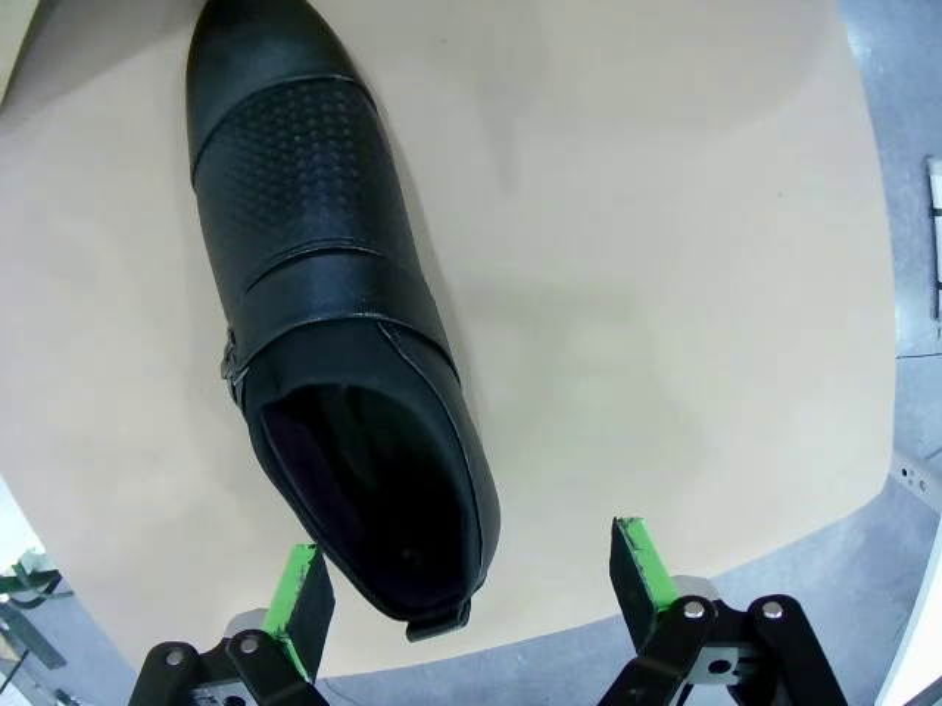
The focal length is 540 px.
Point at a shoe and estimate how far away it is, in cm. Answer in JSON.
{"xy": [339, 366], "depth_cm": 14.3}
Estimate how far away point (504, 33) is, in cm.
20.6
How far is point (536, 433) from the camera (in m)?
0.27
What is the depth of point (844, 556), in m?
1.43
